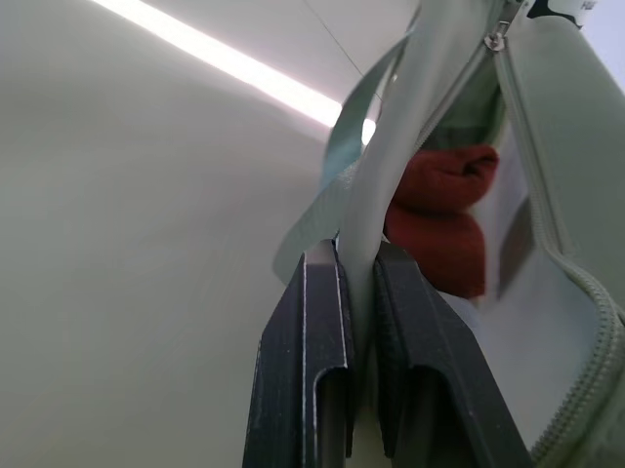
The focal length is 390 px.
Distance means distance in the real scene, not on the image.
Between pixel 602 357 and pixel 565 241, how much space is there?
0.033 meters

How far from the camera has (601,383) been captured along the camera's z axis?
0.063 metres

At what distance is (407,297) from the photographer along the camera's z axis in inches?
2.60

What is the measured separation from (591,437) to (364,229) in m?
0.052

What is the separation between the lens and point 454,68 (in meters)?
0.095

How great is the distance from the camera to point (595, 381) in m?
0.064

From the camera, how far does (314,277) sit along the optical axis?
7.1cm

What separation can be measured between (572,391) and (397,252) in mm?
39

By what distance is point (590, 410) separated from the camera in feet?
0.207

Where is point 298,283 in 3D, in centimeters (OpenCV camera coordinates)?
(-0.2, 0.9, 7.1)

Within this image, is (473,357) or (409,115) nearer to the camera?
(473,357)

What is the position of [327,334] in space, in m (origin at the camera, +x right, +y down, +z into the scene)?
(0.003, 0.016, 0.061)

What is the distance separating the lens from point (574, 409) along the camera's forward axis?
64mm

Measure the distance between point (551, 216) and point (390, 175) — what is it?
0.045 meters

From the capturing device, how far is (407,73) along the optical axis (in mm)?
86

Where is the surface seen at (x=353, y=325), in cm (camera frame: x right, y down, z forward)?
(0.9, 1.7, 7.4)

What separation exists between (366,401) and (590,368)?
3.8 cm

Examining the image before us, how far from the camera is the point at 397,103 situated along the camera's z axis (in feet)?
0.277
